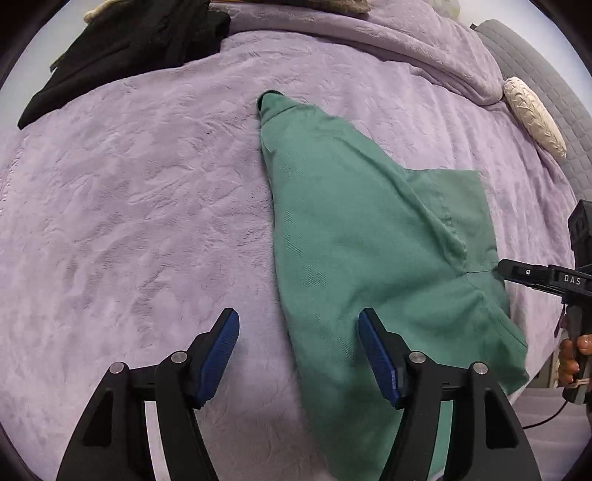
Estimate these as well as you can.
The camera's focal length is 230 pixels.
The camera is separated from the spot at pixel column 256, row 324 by 15.6cm.
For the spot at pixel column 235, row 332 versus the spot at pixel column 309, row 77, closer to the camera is the spot at pixel column 235, row 332.
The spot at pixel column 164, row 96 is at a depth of 19.0cm.
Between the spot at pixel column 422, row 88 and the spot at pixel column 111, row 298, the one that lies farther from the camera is the spot at pixel column 422, row 88.
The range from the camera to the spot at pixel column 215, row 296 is 15.5cm.
